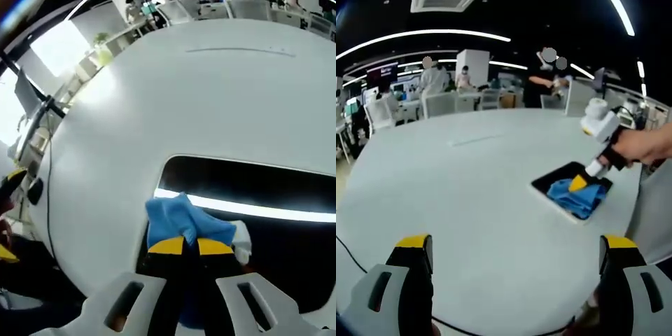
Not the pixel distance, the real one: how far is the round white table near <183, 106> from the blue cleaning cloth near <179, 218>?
17 cm

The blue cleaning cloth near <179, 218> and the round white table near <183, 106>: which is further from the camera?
the round white table

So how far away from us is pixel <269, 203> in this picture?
11 cm

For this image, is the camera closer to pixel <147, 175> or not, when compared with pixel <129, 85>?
yes

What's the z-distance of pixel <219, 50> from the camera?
27 cm

